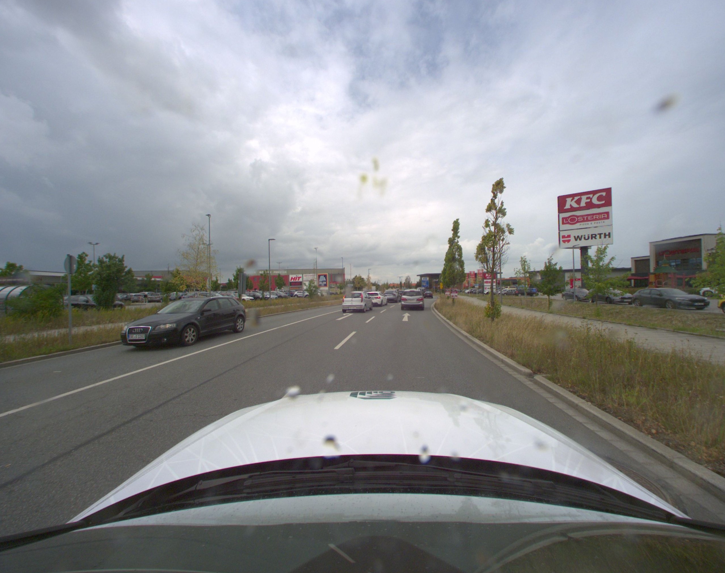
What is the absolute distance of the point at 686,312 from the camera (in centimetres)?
1625

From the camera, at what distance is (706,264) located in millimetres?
10899

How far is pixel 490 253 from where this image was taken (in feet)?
34.5

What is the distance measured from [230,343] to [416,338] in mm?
5643

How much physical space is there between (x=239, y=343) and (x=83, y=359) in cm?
349

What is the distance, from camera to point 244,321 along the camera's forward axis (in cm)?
1116

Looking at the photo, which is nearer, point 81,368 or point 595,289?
point 81,368

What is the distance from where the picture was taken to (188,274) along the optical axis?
866 inches

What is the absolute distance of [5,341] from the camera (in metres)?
6.79

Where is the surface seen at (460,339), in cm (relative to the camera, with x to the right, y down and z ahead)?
(300, 161, 839)

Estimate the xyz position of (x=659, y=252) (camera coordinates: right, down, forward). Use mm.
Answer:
(55783, -6293, 50523)

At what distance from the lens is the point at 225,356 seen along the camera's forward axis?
262 inches

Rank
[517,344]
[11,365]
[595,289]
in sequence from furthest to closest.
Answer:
[595,289], [11,365], [517,344]

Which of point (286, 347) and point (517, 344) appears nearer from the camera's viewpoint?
point (517, 344)

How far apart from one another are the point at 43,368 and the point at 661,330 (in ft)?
52.8

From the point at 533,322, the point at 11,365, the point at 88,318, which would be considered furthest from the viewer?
the point at 88,318

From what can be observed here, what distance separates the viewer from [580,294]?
29114 mm

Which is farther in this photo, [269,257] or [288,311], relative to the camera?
[269,257]

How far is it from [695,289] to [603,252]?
7.86m

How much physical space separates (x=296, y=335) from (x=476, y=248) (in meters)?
7.66

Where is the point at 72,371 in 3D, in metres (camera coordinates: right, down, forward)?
(-6.00, 1.73, 5.86)

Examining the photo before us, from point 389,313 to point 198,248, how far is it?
54.8 feet

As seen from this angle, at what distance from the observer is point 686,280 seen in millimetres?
11196
